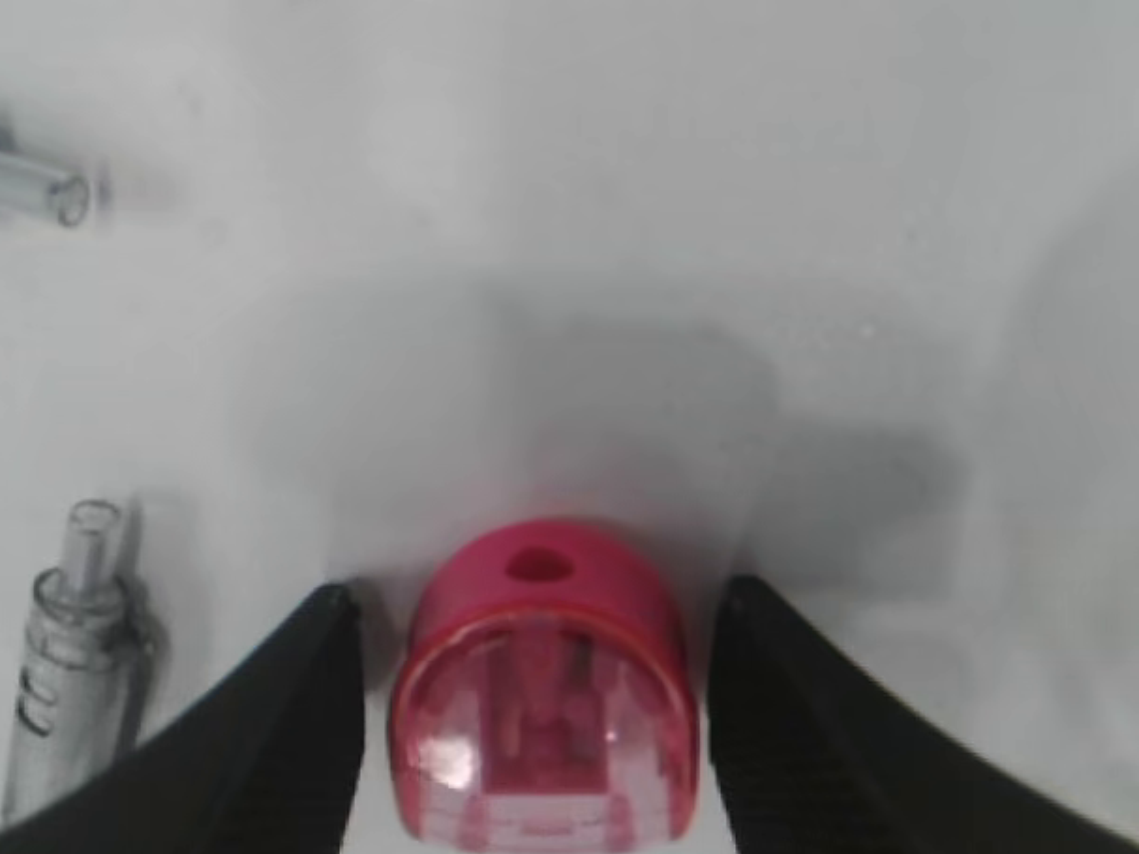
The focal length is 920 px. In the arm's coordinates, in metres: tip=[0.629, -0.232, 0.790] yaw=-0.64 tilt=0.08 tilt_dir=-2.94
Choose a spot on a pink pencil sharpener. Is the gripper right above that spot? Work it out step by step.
Pink pencil sharpener: at (545, 714)
Spot straight below the gripper: (533, 608)
Offset right in the picture ≈ 0.001 m
Offset up in the picture ≈ -0.002 m
Picture right, in the arm's axes = (cos(yaw), sin(yaw)) = (cos(-0.64), sin(-0.64)) = (0.802, -0.597)
Picture up, in the arm's axes = (-sin(yaw), cos(yaw)) = (0.597, 0.802)
Move = offset right · picture right + offset up · picture up = 0.001 · (0.802, -0.597) + (-0.002) · (0.597, 0.802) = (0.000, -0.002) m
Goal = tip + move = (0.629, -0.232) + (0.000, -0.002) = (0.629, -0.234) m
Distance to move = √(0.000² + (-0.002)²) = 0.002 m
Lined up (within 0.02 m)? 0.002 < 0.02, so yes
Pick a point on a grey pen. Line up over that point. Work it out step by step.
Grey pen: at (85, 657)
Spot straight below the gripper: (533, 608)
Offset right in the picture ≈ -0.056 m
Offset up in the picture ≈ -0.003 m
Picture right, in the arm's axes = (cos(yaw), sin(yaw)) = (cos(-0.64), sin(-0.64)) = (0.802, -0.597)
Picture up, in the arm's axes = (-sin(yaw), cos(yaw)) = (0.597, 0.802)
Move = offset right · picture right + offset up · picture up = -0.056 · (0.802, -0.597) + (-0.003) · (0.597, 0.802) = (-0.047, 0.031) m
Goal = tip + move = (0.629, -0.232) + (-0.047, 0.031) = (0.582, -0.201) m
Distance to move = √((-0.047)² + 0.031²) = 0.056 m
Lined up to begin with (within 0.02 m)? 0.056 ≥ 0.02, so no
